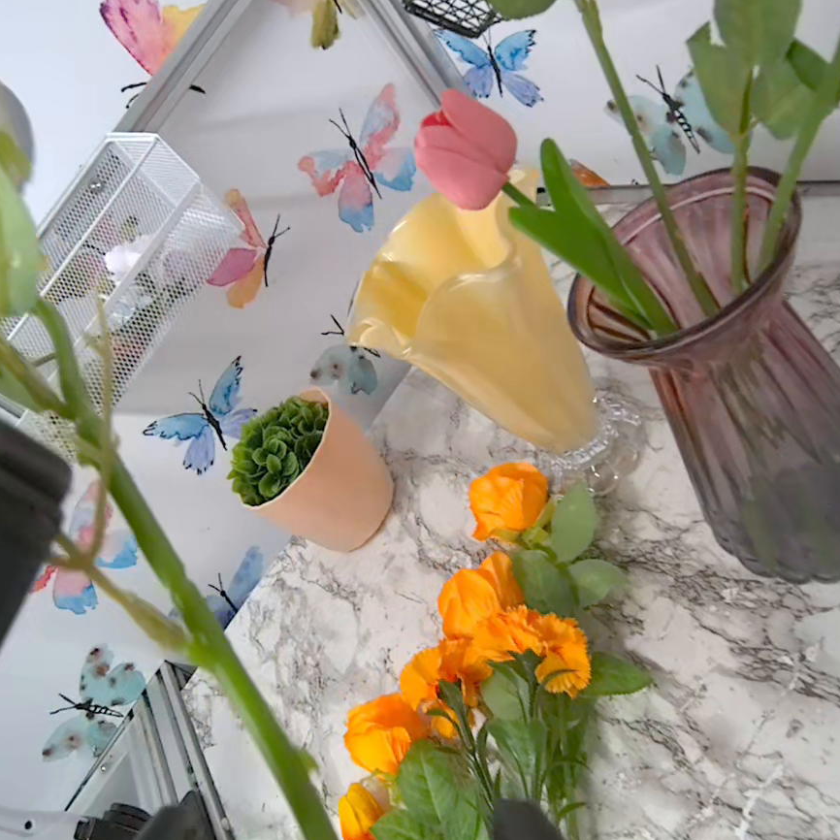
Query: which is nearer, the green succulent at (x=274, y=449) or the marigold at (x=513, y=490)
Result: The marigold, I think.
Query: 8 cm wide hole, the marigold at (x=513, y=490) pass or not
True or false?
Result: True
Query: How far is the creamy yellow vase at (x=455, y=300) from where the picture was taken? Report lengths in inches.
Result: About 15.3 in from the camera.
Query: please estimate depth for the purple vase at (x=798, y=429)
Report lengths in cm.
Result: Roughly 29.7 cm from the viewpoint.
